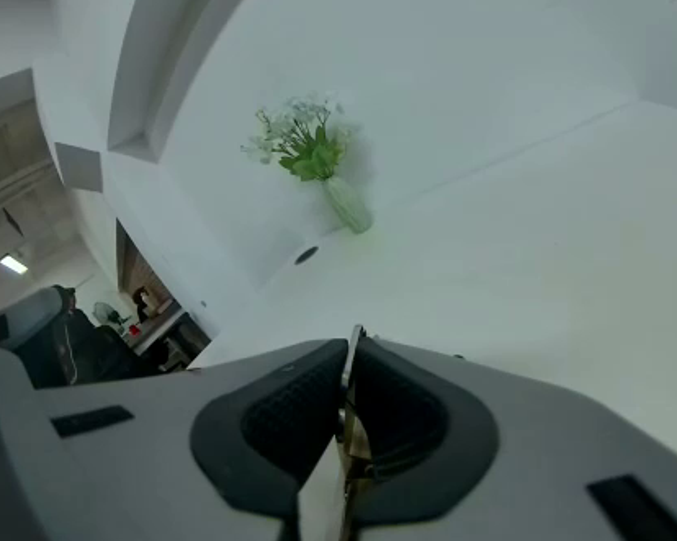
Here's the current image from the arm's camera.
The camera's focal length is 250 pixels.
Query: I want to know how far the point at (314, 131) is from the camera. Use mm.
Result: Around 370 millimeters.
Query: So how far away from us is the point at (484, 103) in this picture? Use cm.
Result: Around 29.5 centimeters.
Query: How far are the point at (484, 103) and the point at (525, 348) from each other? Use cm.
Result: roughly 36.3 centimeters
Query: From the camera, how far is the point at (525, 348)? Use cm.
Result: It's about 16.3 centimeters away.
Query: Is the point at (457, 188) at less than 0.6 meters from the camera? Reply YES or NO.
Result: YES
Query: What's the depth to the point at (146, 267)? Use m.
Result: Roughly 2.220 meters.
